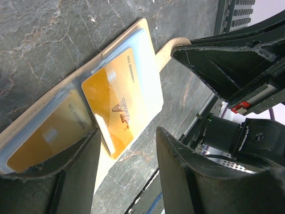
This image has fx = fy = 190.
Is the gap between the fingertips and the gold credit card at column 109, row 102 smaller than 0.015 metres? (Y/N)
N
